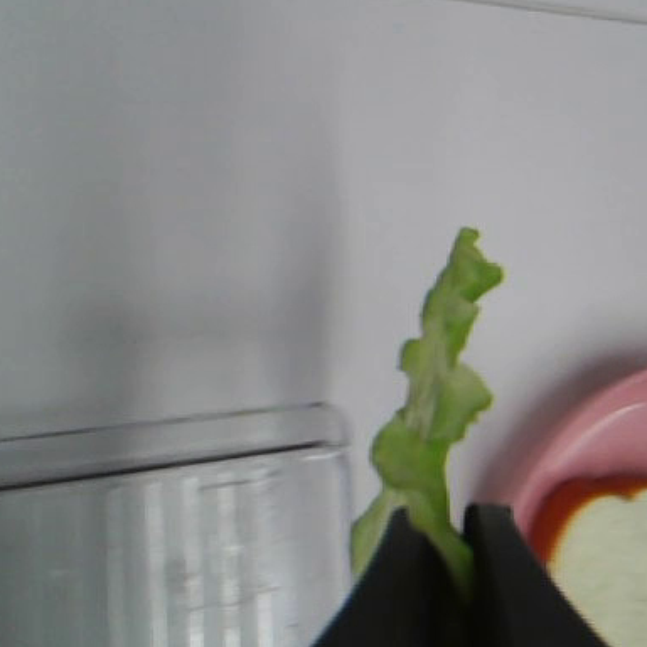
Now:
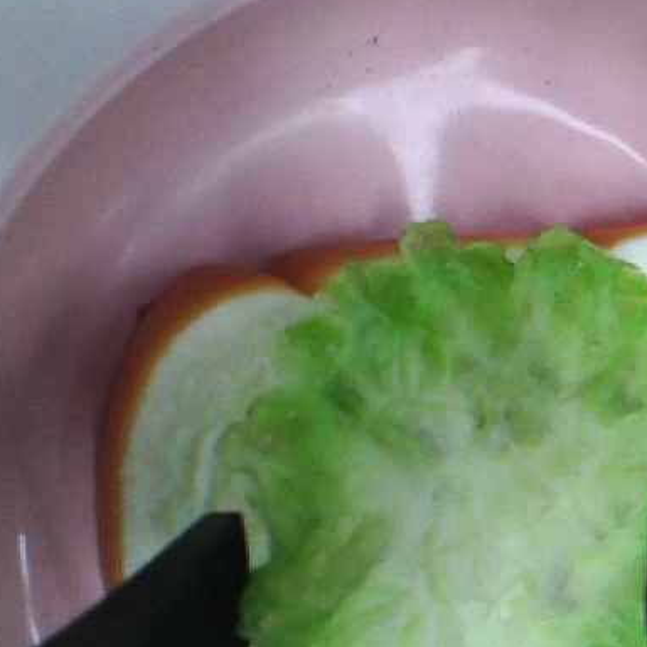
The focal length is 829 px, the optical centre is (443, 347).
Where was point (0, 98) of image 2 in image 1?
[504, 400]
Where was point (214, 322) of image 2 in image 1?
[587, 505]
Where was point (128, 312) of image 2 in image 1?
[542, 496]
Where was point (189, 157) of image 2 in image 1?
[574, 433]
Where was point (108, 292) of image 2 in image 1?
[537, 486]
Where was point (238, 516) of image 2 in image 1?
on the gripper
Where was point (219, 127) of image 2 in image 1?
[587, 422]
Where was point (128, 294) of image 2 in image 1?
[543, 488]
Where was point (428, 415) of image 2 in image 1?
out of view
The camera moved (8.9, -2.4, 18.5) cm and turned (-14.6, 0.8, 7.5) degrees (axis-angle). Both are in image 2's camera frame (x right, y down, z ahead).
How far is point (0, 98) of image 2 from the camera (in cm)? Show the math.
Match in image 1: (504, 400)
Lens distortion: small
With the camera's turn undone = (504, 400) rotated by (14.6, -0.8, -7.5) degrees = (486, 179)
Disparity in x = 486 - 0 = 486 px
Pixels from centre = 486 - 443 = 43 px
Depth = (focal length × move right - pixels from centre × move ahead) / disparity = (829 × 8.9 - 43 × 18.5) / 486 = (7378.1 - 795.5) / 486 = 6582.6 / 486 = 13.5 cm
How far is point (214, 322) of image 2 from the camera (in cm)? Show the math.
Match in image 1: (587, 505)
Lens distortion: small
With the camera's turn undone = (587, 505) rotated by (14.6, -0.8, -7.5) degrees = (579, 273)
Disparity in x = 579 - 214 = 365 px
Pixels from centre = 579 - 443 = 136 px
Depth = (focal length × move right - pixels from centre × move ahead) / disparity = (829 × 8.9 - 136 × 18.5) / 365 = (7378.1 - 2516) / 365 = 4862.1 / 365 = 13.3 cm
